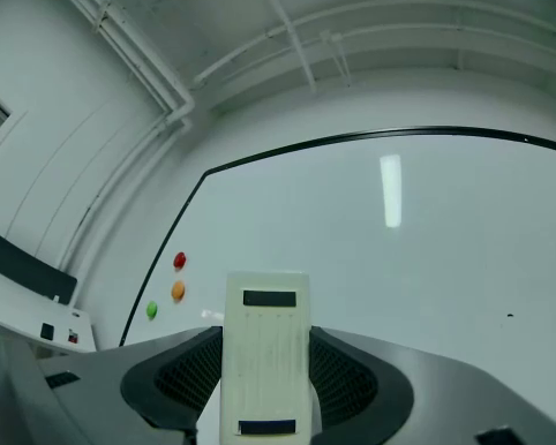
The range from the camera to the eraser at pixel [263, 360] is 7.6 centimetres.
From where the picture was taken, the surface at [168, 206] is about 120.6 centimetres away.
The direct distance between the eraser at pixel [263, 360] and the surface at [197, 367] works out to 3.6 centimetres.
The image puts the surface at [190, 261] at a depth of 26.3 centimetres.
